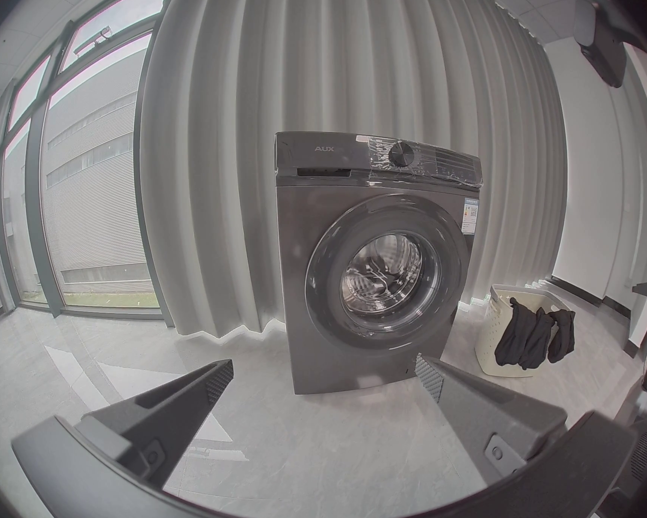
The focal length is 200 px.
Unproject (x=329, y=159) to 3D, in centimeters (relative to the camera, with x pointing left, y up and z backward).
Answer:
(-1.4, 21.9, -40.5)

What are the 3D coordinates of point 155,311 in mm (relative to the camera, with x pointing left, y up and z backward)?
(1150, -354, -1045)

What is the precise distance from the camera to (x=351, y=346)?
53.2cm

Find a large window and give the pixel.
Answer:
[73,185]

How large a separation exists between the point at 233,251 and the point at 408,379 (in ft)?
3.11

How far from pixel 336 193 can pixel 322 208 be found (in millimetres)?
48

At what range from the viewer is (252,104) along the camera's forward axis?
0.67 meters

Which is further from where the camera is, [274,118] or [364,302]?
[274,118]

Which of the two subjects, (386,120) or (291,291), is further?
(386,120)

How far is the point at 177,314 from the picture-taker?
0.85 meters

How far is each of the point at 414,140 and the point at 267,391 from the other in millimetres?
1267

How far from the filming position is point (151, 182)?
0.66 meters

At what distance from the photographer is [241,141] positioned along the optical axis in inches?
27.21

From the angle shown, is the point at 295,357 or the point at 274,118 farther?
the point at 274,118

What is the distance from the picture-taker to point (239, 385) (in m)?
0.67

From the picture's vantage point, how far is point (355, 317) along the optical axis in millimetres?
552

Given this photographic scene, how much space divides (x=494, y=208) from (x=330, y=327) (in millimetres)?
1371

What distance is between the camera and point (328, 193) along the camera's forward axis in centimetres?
43.3
